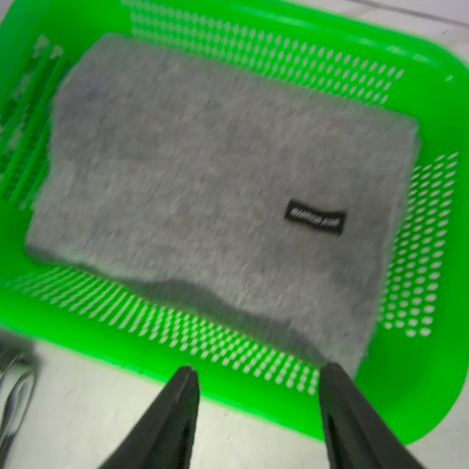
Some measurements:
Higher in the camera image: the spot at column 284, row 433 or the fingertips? the fingertips
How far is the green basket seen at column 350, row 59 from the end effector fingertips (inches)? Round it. 9
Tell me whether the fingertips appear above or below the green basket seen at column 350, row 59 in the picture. below
